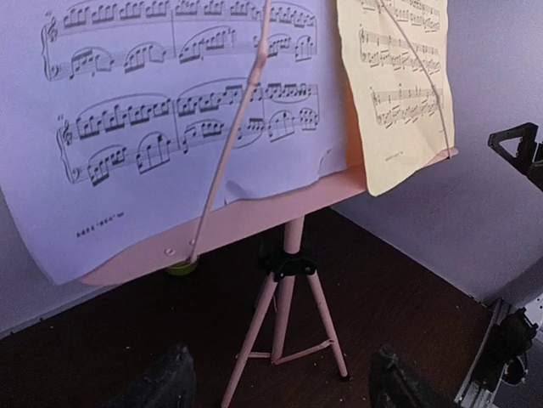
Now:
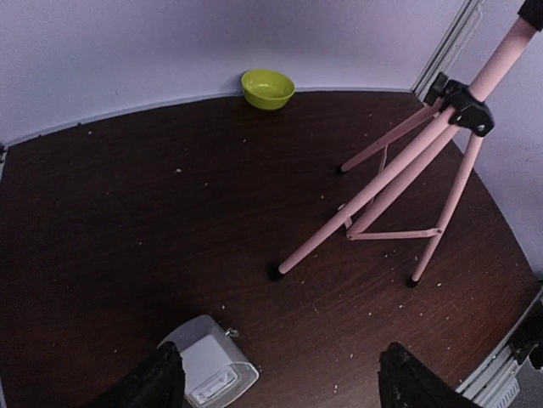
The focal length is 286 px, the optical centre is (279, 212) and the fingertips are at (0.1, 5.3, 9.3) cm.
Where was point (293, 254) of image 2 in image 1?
[226, 392]
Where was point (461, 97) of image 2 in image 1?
[279, 259]
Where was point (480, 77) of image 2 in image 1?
[286, 240]
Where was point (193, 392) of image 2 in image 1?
out of view
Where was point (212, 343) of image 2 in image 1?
out of view
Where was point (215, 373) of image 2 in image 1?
out of view
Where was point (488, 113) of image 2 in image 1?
[307, 258]
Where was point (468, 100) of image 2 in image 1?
[284, 259]
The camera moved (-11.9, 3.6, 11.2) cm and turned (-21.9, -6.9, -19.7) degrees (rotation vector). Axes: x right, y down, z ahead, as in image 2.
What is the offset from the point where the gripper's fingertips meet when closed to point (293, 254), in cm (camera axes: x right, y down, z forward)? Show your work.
Same point in image 1: (226, 392)
Lens distortion: too large to triangulate
Depth ≈ 36.1 cm
Right of the camera ≈ 1.9 cm
Down from the camera ≈ 5.4 cm
From the fingertips = (right, down, depth) - fingertips = (1.9, 5.4, 36.1) - (0.1, 5.3, 9.3) = (1.8, 0.1, 26.8) cm
Is that point where the fingertips would close? no
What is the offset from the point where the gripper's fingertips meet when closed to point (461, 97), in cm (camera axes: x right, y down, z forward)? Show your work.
Same point in image 1: (279, 259)
Lens distortion: too large to triangulate
Depth ≈ 19.9 cm
Right of the camera ≈ 15.8 cm
Down from the camera ≈ -9.9 cm
From the fingertips = (right, down, depth) - fingertips = (15.8, -9.9, 19.9) - (0.1, 5.3, 9.3) = (15.7, -15.2, 10.6) cm
Is that point where the fingertips would close? no
